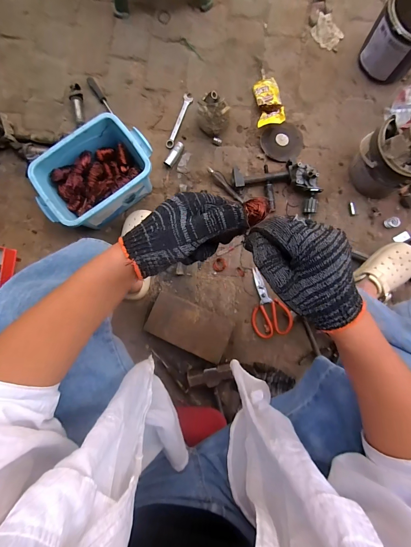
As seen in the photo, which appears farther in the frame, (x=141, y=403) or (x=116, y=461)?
(x=141, y=403)

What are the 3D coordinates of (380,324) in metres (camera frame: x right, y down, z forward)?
(0.288, 0.084, 0.451)

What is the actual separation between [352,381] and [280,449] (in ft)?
0.385

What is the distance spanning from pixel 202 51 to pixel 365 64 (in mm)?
465

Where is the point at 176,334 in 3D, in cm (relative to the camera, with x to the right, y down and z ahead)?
(-7.6, 16.3, 72.8)

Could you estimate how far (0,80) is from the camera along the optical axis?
2.717 ft

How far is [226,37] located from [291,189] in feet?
1.641

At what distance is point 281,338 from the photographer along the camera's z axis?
780 millimetres

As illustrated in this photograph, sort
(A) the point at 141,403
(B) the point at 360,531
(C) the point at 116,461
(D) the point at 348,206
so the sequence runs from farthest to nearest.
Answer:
(D) the point at 348,206, (A) the point at 141,403, (C) the point at 116,461, (B) the point at 360,531

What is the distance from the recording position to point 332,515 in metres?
0.233

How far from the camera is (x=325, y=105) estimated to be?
79.9 cm

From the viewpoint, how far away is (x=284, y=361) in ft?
2.584

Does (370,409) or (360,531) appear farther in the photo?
(370,409)

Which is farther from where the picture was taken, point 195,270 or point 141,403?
point 195,270

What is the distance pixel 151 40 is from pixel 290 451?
1.057m

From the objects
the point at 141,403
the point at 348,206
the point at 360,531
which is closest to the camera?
the point at 360,531

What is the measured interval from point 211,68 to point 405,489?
99.5 centimetres

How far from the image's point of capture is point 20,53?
2.695 ft

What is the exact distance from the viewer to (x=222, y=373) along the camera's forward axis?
29.38 inches

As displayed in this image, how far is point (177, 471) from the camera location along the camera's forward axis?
17.02 inches

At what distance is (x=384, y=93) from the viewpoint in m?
0.782

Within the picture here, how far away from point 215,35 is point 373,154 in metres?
0.589

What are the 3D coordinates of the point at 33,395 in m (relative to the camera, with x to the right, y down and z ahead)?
(-0.179, 0.127, 0.285)
